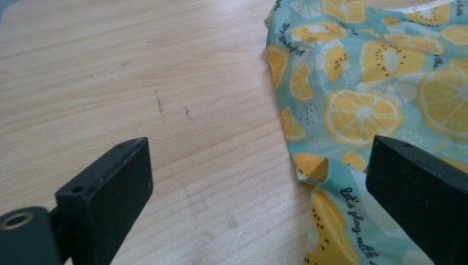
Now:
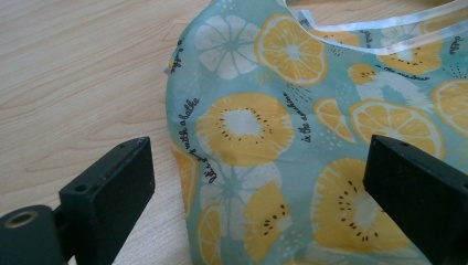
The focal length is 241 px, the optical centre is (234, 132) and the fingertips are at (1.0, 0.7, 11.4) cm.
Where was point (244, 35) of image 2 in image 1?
out of view
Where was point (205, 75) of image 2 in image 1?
[293, 13]
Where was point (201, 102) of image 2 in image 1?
[291, 25]
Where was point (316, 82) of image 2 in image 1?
[359, 22]
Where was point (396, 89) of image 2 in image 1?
[415, 29]
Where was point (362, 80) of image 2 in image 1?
[390, 24]
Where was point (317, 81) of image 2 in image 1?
[360, 22]
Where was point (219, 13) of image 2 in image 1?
out of view
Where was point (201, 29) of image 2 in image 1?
out of view
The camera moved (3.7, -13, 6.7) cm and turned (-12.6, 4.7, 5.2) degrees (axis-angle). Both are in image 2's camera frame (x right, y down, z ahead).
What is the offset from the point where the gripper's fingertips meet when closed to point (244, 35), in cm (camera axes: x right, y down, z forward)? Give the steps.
In image 1: out of view, so can't triangulate
Depth by eye ≈ 14.3 cm
Right of the camera = (x - centre x) * depth / focal length = (244 - 234) * 14.3 / 241 = 0.6 cm
Down from the camera = (y - centre y) * depth / focal length = (35 - 132) * 14.3 / 241 = -5.8 cm
From the fingertips = (right, down, depth) - fingertips = (0.6, -5.8, 14.3) - (1.0, 0.7, 11.4) = (-0.4, -6.5, 2.9) cm
Is that point where the fingertips would close? no
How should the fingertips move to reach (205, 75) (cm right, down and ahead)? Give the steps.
In image 1: (293, 13)
Lens distortion: small
Without the rotation = (293, 13) rotated by (12.6, -4.7, -5.2) degrees = (265, -64)
Disparity in y = -64 - 75 = -139 px
Pixels from centre = -64 - 132 = -196 px
Depth = (focal length * move down - pixels from centre * move ahead) / disparity = (241 * (-13) - (-196) * 6.7) / (-139) = (-3133 - (-1313.2)) / (-139) = -1819.8 / (-139) = 13.1 cm
Right of the camera = (x - centre x) * depth / focal length = (205 - 234) * 13.1 / 241 = -1.6 cm
Down from the camera = (y - centre y) * depth / focal length = (75 - 132) * 13.1 / 241 = -3.1 cm
From the fingertips = (right, down, depth) - fingertips = (-1.6, -3.1, 13.1) - (1.0, 0.7, 11.4) = (-2.6, -3.8, 1.7) cm
Is that point where the fingertips would close? no
